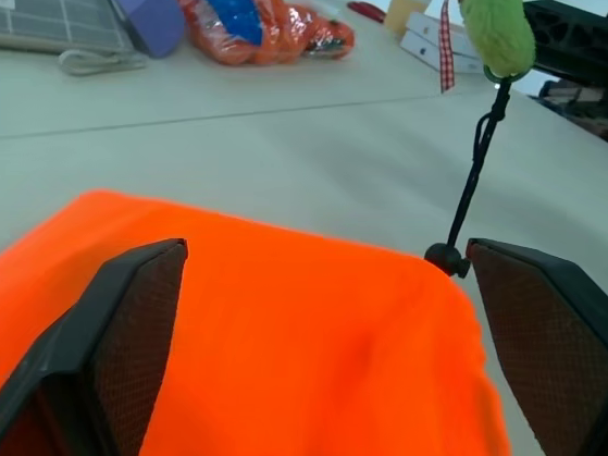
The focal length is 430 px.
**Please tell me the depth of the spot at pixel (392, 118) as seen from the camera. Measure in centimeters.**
46.1 cm

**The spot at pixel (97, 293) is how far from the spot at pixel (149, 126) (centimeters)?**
25.2 cm

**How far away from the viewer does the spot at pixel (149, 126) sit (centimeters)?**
29.5 cm

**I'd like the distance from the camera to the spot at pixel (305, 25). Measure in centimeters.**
47.8 cm

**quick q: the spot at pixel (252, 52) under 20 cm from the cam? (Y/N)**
N

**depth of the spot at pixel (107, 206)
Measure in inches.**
8.0 in

